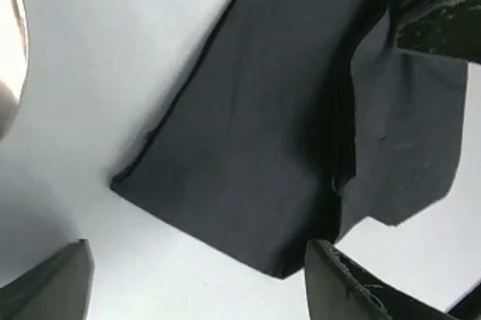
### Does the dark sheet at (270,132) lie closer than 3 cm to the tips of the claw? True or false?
false

